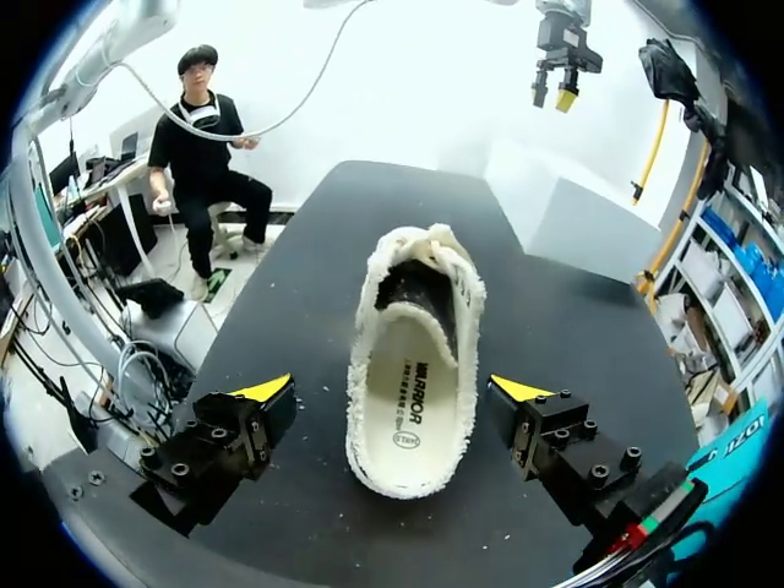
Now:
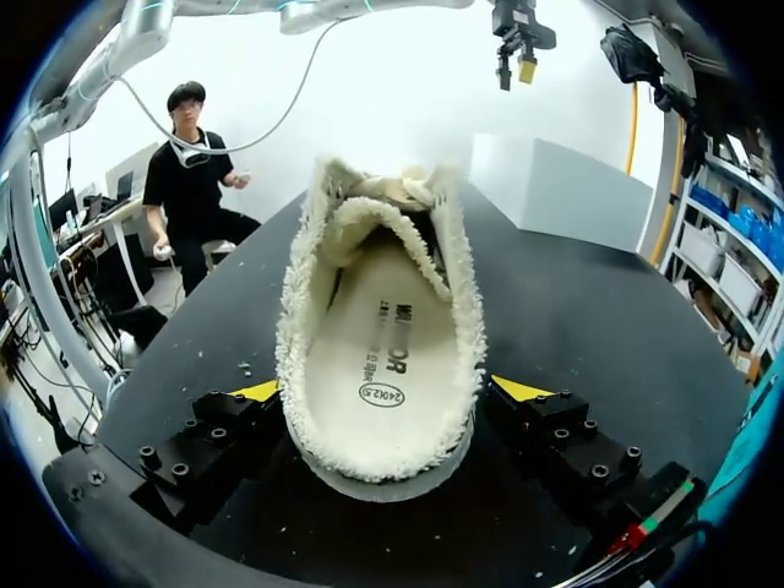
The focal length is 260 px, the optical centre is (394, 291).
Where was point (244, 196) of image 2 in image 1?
[254, 157]
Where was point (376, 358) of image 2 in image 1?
[403, 412]
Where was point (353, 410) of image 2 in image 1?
[388, 451]
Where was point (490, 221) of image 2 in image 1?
[501, 238]
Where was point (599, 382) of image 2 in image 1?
hidden
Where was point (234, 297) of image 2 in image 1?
[274, 327]
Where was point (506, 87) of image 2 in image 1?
[539, 104]
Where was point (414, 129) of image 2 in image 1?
[433, 105]
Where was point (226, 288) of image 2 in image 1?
[263, 315]
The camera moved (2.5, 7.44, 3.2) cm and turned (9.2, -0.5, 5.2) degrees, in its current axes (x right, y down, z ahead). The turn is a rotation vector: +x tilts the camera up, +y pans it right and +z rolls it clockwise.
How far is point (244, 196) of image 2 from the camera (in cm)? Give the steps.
Match in image 1: (254, 157)
Lens distortion: too large to triangulate
Estimated depth: about 147.6 cm
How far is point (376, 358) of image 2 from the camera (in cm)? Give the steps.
Match in image 1: (403, 412)
Lens distortion: too large to triangulate
Estimated depth: about 10.6 cm
